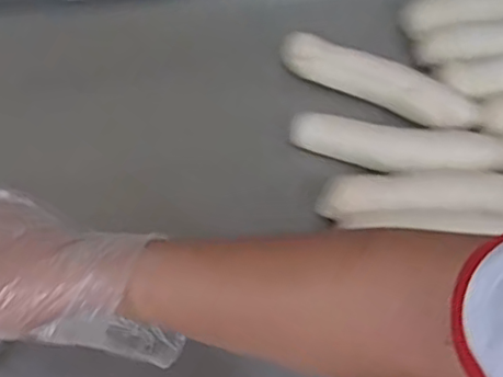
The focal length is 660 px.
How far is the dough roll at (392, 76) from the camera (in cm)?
77.7
